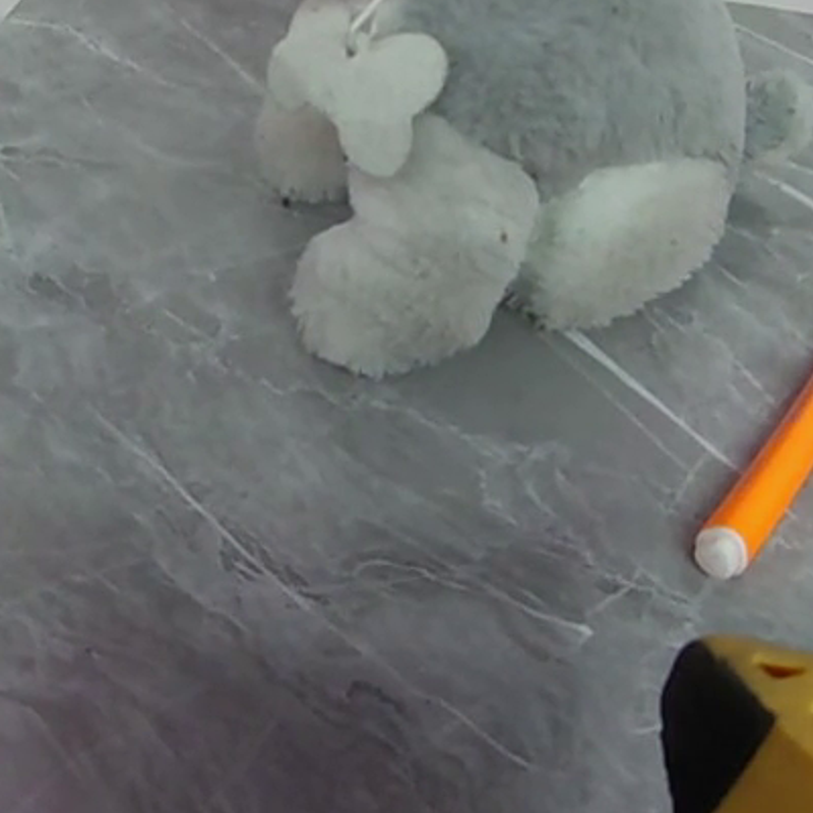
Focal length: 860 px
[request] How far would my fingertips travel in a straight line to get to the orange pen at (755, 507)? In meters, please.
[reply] roughly 0.144 meters
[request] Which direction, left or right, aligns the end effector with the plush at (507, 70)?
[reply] right
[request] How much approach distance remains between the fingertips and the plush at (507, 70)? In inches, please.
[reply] roughly 5.1 inches
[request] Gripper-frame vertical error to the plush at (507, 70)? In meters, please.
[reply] up 0.040 meters
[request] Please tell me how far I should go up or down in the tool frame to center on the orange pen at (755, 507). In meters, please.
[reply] down 0.050 meters
